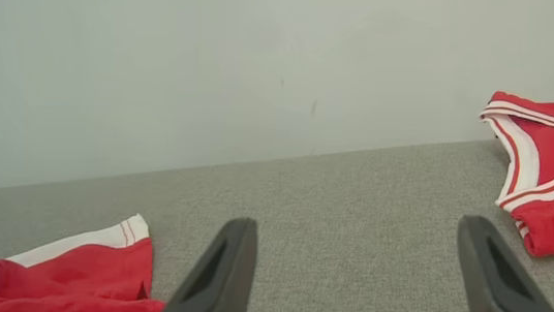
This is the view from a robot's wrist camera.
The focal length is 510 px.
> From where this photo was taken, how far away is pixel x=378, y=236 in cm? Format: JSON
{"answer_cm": 30.2}
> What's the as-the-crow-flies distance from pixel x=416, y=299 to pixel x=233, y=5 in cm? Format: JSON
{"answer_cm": 40.7}
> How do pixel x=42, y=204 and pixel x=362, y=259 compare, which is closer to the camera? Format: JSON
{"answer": "pixel x=362, y=259"}
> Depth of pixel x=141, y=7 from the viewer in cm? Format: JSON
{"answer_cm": 58.5}
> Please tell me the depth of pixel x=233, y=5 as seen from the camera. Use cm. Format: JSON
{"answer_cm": 56.1}
